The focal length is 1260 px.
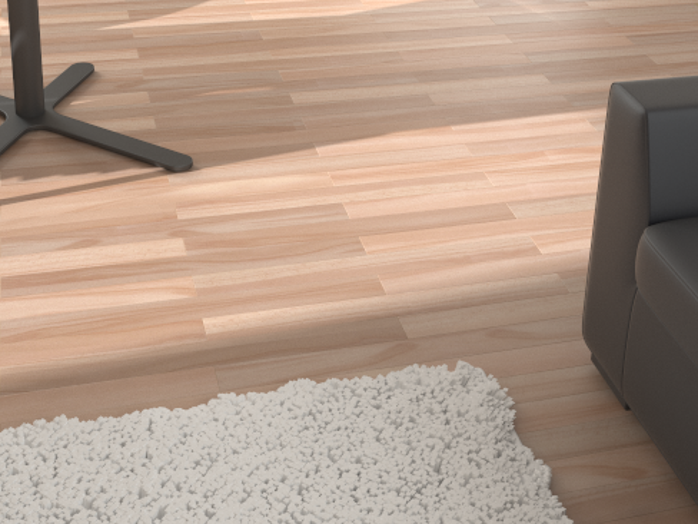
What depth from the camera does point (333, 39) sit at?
4.19m

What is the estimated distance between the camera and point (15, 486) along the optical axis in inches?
91.6

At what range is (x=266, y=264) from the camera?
3006mm

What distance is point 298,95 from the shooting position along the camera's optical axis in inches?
150

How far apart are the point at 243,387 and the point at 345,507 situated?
0.42 m

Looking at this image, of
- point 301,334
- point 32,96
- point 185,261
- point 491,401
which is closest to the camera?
point 491,401

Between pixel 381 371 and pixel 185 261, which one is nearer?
pixel 381 371

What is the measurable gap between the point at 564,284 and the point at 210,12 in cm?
195

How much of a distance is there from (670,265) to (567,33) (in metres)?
2.27

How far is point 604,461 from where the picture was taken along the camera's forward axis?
2.45 metres

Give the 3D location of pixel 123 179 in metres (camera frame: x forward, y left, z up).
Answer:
(3.33, 0.58, 0.22)

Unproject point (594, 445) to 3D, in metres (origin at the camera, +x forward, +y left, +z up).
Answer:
(2.49, -0.47, -0.35)

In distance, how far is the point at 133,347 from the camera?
2.73m

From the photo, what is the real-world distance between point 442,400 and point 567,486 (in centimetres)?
30

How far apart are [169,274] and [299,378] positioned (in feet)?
1.68

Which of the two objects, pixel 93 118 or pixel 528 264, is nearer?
pixel 528 264

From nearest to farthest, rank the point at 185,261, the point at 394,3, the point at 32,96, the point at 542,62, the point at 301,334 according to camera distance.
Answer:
the point at 301,334
the point at 185,261
the point at 32,96
the point at 542,62
the point at 394,3

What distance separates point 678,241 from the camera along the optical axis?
2.22 metres

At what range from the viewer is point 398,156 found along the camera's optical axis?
11.4 ft

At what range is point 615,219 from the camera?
242 centimetres

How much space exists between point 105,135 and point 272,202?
1.87 feet

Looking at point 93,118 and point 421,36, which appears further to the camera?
point 421,36

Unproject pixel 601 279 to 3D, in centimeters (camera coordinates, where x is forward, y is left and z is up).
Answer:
(252, -50, -4)
